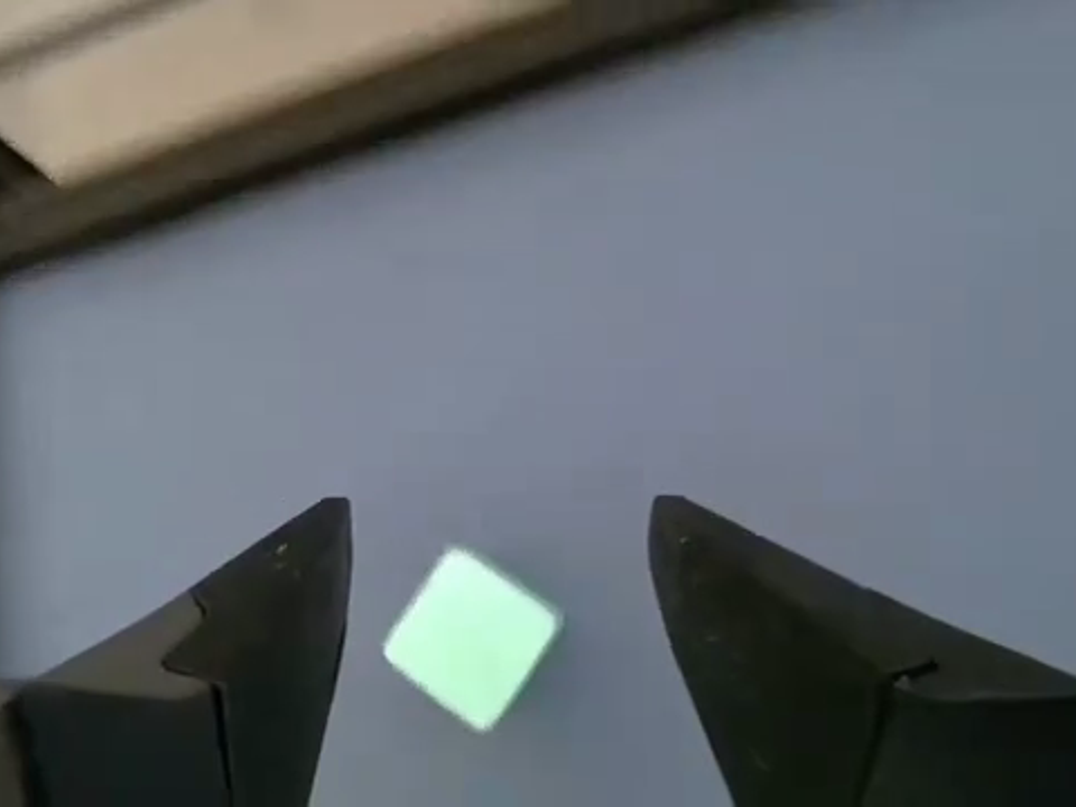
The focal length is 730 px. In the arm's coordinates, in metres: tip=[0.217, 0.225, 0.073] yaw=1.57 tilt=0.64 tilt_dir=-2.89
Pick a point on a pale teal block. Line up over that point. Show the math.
Pale teal block: pixel (474, 639)
Going straight down, the gripper lands at: (531, 566)
Gap right in the image ~ -0.013 m
Gap up in the image ~ -0.016 m
Image right, in the arm's axes = (cos(yaw), sin(yaw)) = (cos(1.57), sin(1.57)) = (0.001, 1.000)
Image up, in the arm's axes = (-sin(yaw), cos(yaw)) = (-1.000, 0.001)
Move = gap right * image right + gap up * image up = -0.013 * (0.001, 1.000) + (-0.016) * (-1.000, 0.001) = (0.016, -0.013) m
Target = tip + move = (0.217, 0.225) + (0.016, -0.013) = (0.233, 0.212) m
Length of the move = sqrt(0.016**2 + (-0.013)**2) = 0.021 m
Already lined up (within 0.02 m)? 0.021 >= 0.02, so no
